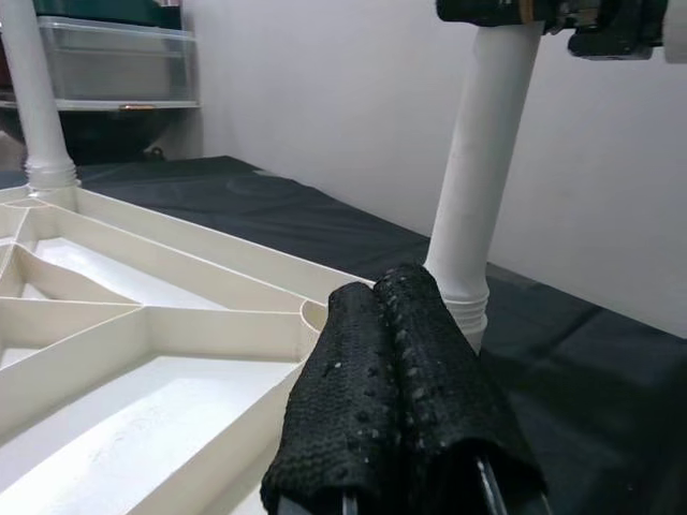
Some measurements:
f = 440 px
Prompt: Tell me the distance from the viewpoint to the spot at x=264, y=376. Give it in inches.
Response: 10.9 inches.

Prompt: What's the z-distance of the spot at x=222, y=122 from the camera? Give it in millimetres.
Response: 1074 millimetres.

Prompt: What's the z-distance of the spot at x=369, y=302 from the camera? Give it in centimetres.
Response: 8.8 centimetres.

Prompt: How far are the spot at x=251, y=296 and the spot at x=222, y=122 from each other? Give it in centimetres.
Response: 84.5 centimetres.

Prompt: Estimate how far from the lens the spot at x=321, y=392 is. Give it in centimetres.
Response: 6.1 centimetres.

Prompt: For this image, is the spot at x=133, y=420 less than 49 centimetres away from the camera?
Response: Yes.

